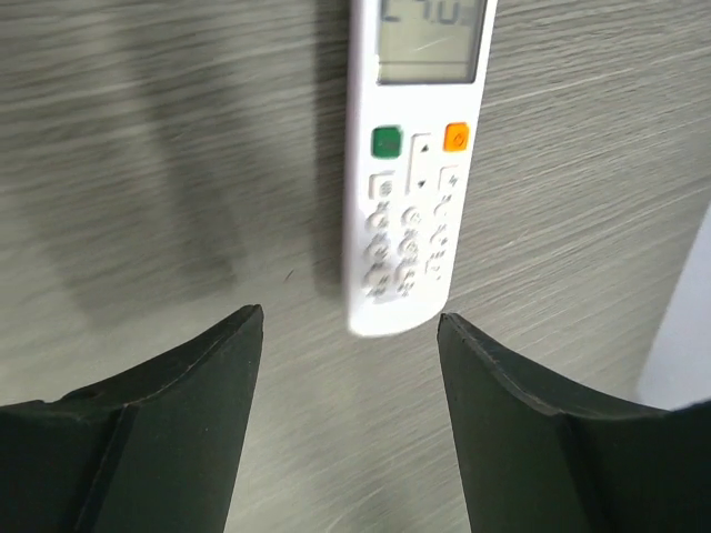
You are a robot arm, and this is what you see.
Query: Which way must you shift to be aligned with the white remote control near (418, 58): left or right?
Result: right
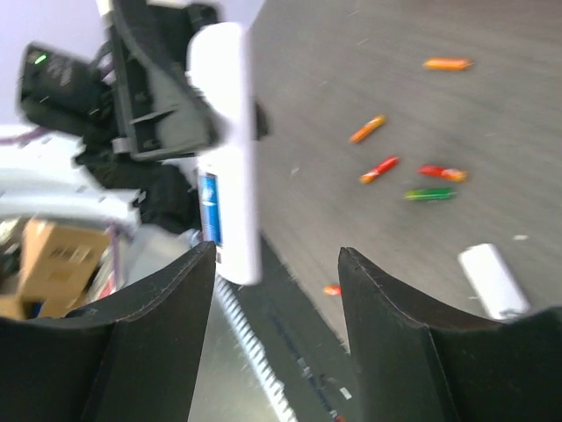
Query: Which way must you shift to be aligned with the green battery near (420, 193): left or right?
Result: right
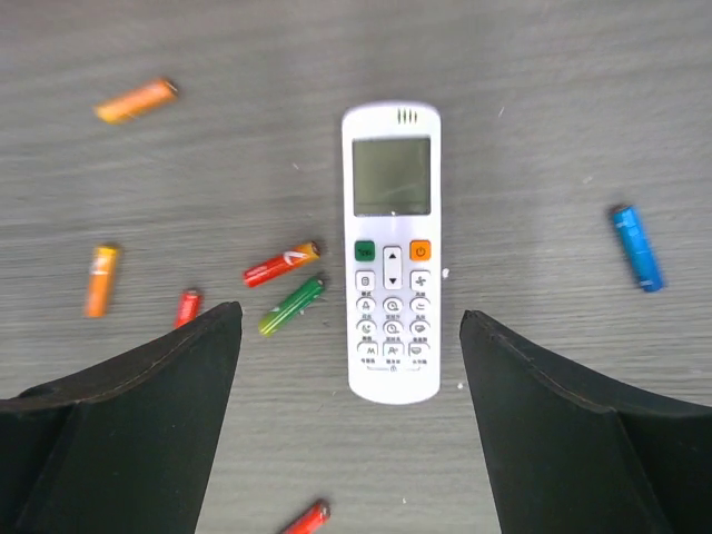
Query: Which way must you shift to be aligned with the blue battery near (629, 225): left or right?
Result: right
